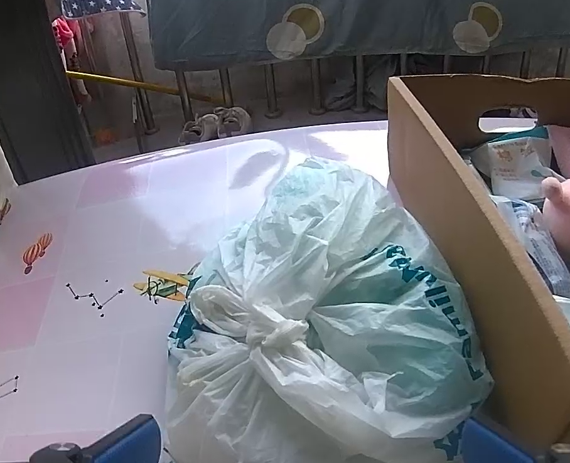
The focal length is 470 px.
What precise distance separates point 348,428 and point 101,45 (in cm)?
160.8

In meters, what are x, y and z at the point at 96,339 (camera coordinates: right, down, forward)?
(-0.176, 0.095, 0.403)

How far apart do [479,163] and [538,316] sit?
0.309 m

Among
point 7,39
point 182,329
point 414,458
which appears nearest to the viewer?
point 414,458

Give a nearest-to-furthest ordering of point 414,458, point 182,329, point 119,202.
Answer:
1. point 414,458
2. point 182,329
3. point 119,202

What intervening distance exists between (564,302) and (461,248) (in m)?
0.088

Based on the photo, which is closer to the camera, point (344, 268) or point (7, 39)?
point (344, 268)

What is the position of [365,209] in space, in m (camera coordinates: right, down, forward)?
(0.055, -0.016, 0.325)

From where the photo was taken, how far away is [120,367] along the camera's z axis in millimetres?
376

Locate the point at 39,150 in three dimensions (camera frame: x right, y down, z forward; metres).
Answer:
(-0.464, -0.168, 0.801)

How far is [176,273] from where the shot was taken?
0.457 meters

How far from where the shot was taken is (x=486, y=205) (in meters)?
0.291

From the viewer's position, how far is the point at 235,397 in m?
0.261

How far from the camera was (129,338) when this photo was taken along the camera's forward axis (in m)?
0.400

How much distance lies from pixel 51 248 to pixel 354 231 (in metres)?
0.388

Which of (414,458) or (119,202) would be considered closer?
(414,458)

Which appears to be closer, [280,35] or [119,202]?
[119,202]

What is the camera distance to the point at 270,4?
1324 mm

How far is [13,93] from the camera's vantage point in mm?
707

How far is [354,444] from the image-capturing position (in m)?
0.234

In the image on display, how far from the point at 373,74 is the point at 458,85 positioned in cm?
110.9

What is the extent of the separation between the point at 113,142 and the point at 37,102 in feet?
2.755

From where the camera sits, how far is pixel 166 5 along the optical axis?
130.7 cm
